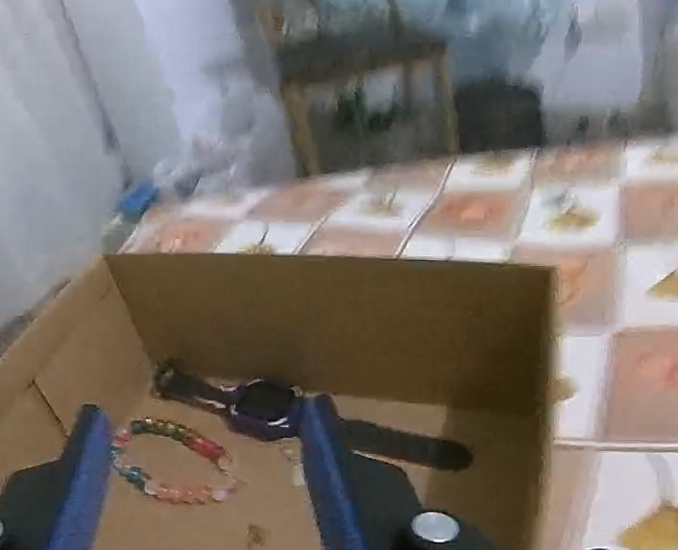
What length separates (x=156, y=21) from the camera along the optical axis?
1.547m

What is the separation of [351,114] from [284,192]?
1.346 m

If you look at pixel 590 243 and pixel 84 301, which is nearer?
pixel 84 301

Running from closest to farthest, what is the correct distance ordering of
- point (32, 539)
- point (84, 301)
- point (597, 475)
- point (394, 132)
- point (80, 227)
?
point (32, 539)
point (597, 475)
point (84, 301)
point (80, 227)
point (394, 132)

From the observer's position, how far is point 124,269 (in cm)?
38.8

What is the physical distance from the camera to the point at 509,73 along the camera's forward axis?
5.552 feet

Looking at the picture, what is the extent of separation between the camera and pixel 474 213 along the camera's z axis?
1.814 ft

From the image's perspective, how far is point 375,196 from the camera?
62.0 centimetres

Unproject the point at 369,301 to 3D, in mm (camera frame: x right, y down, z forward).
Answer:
(18, 15, 341)

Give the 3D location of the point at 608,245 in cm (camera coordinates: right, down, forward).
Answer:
(22.7, -2.4, 45.7)

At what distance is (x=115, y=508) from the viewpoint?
1.099 feet

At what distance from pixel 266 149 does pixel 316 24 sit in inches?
19.06

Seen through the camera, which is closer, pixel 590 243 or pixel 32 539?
pixel 32 539

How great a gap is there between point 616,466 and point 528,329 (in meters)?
0.095

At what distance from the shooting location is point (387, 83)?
1893 millimetres

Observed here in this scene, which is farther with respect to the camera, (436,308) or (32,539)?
(436,308)

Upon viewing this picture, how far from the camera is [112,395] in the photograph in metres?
0.389

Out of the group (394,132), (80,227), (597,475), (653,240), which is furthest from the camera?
(394,132)

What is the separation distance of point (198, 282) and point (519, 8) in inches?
63.57

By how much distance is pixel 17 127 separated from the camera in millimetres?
1355

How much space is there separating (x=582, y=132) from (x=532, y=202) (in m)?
1.299

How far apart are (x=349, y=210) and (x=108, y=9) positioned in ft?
4.276

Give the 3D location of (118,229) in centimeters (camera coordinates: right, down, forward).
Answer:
(-65.4, -13.7, 167.2)
